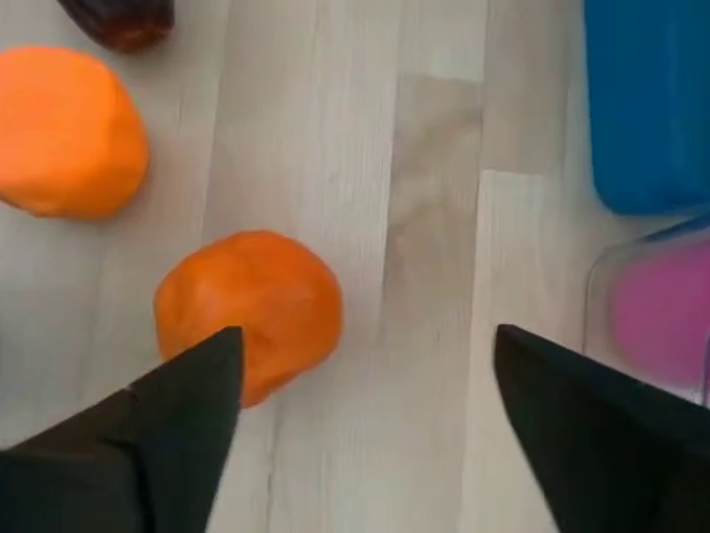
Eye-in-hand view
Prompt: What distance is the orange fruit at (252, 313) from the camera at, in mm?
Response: around 172 millimeters

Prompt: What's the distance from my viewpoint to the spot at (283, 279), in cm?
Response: around 17.8 centimeters

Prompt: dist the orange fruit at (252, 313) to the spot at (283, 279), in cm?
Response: around 1.7 centimeters

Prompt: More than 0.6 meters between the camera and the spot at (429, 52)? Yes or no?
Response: no

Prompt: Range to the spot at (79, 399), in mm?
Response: around 223 millimeters

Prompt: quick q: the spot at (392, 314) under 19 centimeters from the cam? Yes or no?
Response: no

